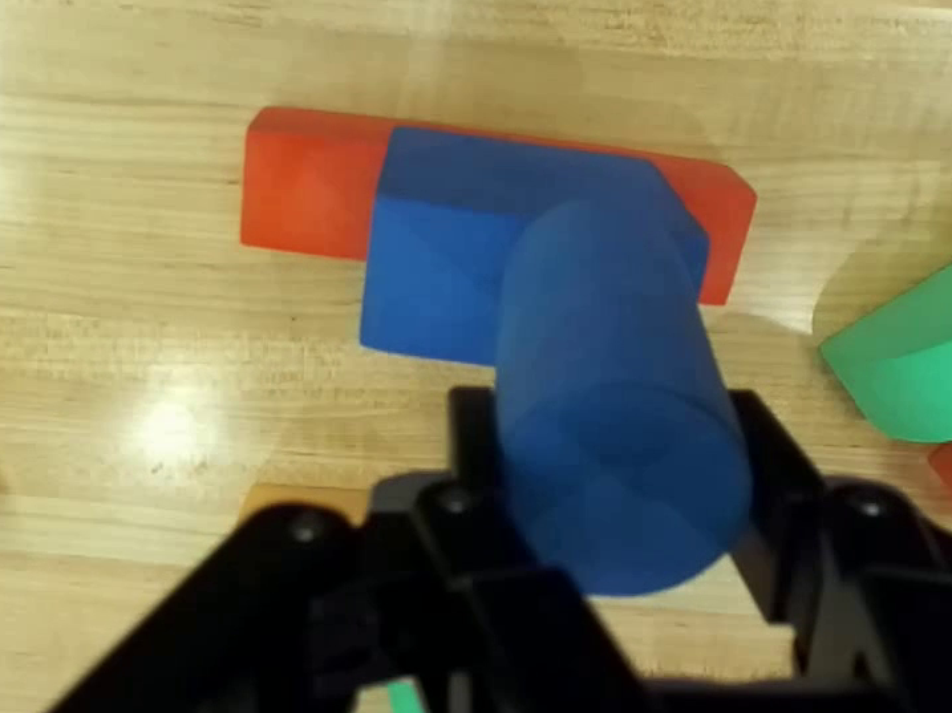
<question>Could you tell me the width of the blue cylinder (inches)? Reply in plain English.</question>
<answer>My estimate is 1.4 inches.</answer>
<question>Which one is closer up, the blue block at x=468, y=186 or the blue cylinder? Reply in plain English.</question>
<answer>Should be the blue cylinder.</answer>
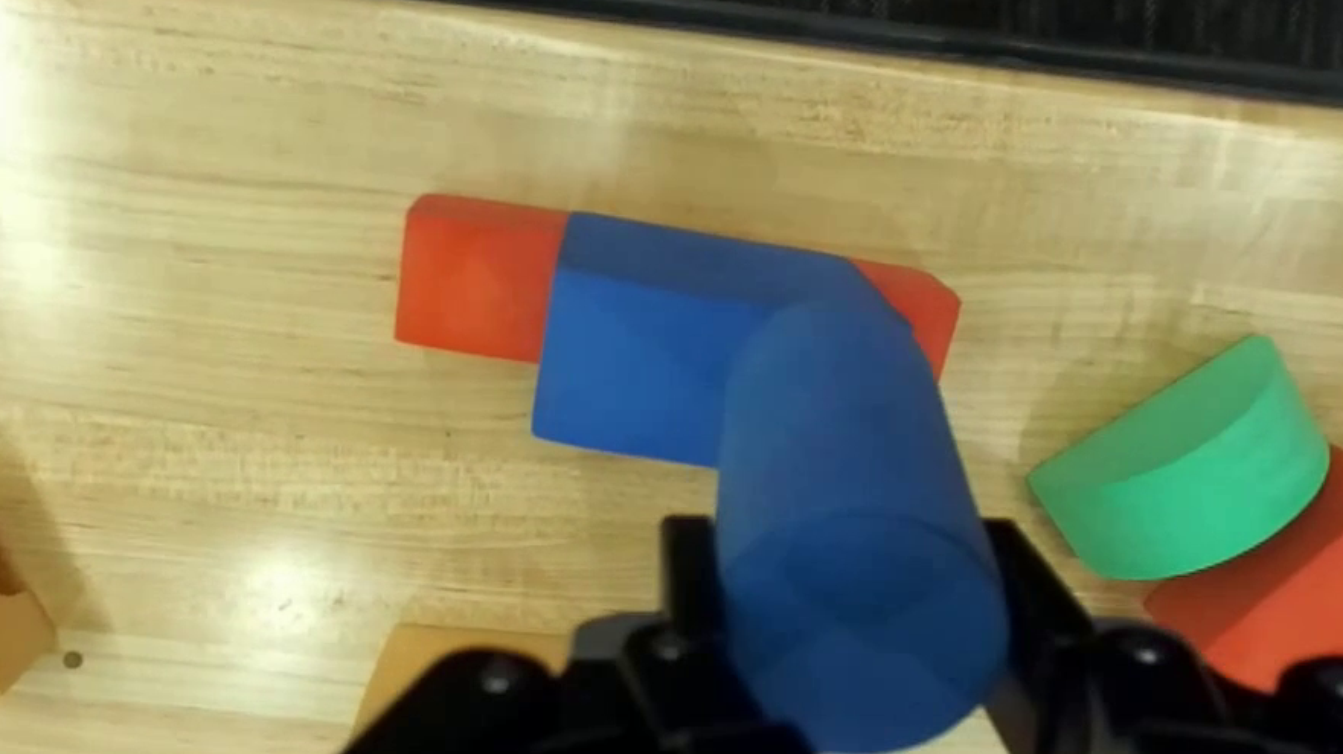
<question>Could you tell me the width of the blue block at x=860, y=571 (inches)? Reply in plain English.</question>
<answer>My estimate is 1.3 inches.</answer>
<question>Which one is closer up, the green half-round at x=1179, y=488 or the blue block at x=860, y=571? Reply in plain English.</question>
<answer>Should be the blue block.</answer>
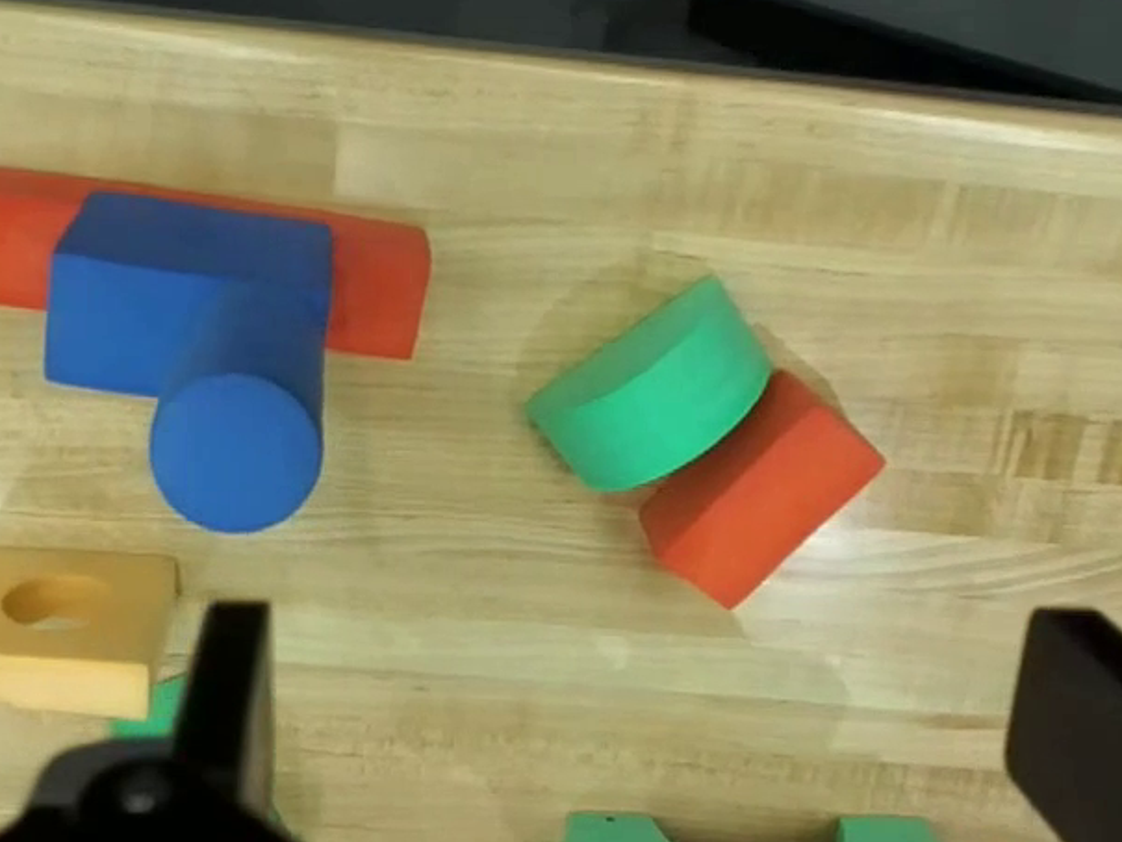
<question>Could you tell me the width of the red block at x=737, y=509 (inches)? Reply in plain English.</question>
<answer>My estimate is 1.7 inches.</answer>
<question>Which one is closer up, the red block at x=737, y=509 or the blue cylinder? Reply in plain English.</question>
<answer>Should be the blue cylinder.</answer>
